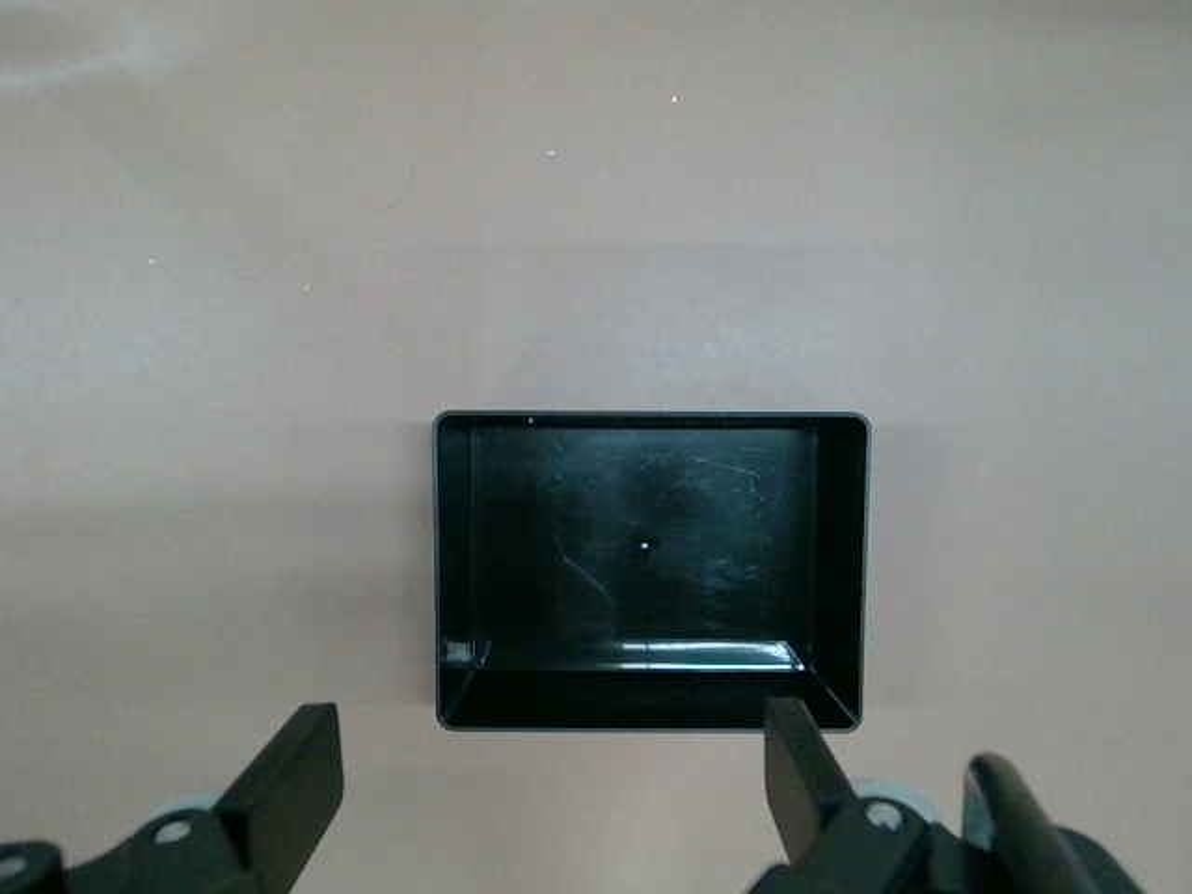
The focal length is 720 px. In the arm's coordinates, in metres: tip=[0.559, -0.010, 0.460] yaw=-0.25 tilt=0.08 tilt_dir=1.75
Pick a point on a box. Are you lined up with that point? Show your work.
Box: at (652, 421)
Spot straight below the gripper: (600, 493)
Gap right in the image ≈ 0.045 m
Gap up in the image ≈ 0.062 m
Image right, in the arm's axes = (cos(yaw), sin(yaw)) = (cos(-0.25), sin(-0.25)) = (0.969, -0.247)
Image up, in the arm's axes = (-sin(yaw), cos(yaw)) = (0.247, 0.969)
Move = gap right × image right + gap up × image up = 0.045 × (0.969, -0.247) + 0.062 × (0.247, 0.969) = (0.059, 0.049) m
Goal = tip + move = (0.559, -0.010) + (0.059, 0.049) = (0.618, 0.039) m
Distance to move = √(0.059² + 0.049²) = 0.077 m
Lined up (within 0.02 m)? 0.077 ≥ 0.02, so no
